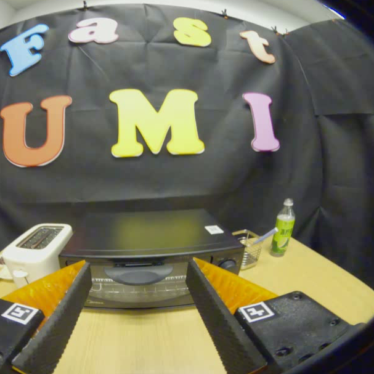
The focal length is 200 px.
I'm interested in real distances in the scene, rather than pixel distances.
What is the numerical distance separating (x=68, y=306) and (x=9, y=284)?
520 mm

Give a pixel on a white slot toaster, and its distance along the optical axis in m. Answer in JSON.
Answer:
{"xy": [36, 250], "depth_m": 0.296}

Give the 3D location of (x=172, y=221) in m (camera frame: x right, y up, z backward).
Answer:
(-0.030, -0.087, -0.439)

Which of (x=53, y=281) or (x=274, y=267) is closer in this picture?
(x=53, y=281)

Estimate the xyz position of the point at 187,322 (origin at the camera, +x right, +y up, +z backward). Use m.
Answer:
(0.021, -0.310, -0.321)

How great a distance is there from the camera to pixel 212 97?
30.82 inches

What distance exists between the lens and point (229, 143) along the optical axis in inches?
30.61

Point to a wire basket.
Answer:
[251,248]

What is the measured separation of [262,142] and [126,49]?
0.743m

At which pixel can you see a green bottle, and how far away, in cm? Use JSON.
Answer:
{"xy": [284, 228], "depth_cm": 54.8}

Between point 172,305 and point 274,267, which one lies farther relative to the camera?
point 274,267

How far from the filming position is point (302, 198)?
0.919 m

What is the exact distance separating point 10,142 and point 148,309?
0.792 metres

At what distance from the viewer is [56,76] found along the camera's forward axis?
576 mm

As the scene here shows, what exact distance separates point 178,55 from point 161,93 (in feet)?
0.868

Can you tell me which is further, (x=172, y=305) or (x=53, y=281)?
(x=172, y=305)

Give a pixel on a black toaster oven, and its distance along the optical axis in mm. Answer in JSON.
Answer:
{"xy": [144, 241], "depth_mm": 336}

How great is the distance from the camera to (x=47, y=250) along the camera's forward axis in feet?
1.000

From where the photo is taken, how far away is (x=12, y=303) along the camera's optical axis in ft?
0.163

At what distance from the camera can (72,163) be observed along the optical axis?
0.616m

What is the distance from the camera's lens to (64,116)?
601mm
